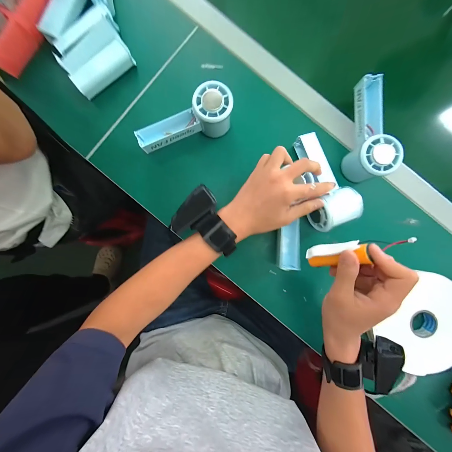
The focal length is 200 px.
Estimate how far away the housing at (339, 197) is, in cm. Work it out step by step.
Endpoints: (301, 134), (341, 224)
Physical size ≈ 15.0 cm
Apparent size = √((341 - 301)² + (224 - 134)²) = 98 px
Depth = focal length × physical size / apparent size = 200 × 15.0 / 98 = 30.6 cm
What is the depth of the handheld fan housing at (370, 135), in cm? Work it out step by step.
Endpoints: (362, 77), (388, 175)
Physical size ≈ 15.4 cm
Apparent size = √((388 - 362)² + (175 - 77)²) = 101 px
Depth = focal length × physical size / apparent size = 200 × 15.4 / 101 = 30.5 cm
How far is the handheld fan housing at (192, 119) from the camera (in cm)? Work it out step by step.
Endpoints: (144, 152), (231, 90)
Physical size ≈ 16.2 cm
Apparent size = √((231 - 144)² + (152 - 90)²) = 107 px
Depth = focal length × physical size / apparent size = 200 × 16.2 / 107 = 30.3 cm
